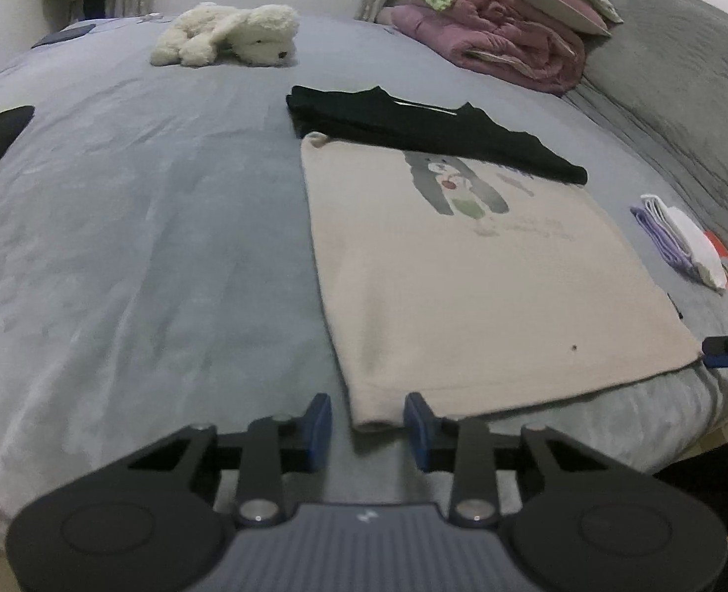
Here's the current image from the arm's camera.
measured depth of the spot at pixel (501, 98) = 738 mm
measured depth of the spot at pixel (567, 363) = 220 mm
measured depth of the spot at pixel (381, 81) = 580 mm
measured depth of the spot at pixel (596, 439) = 188 mm
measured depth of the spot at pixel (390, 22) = 1807 mm
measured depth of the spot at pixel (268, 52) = 532 mm
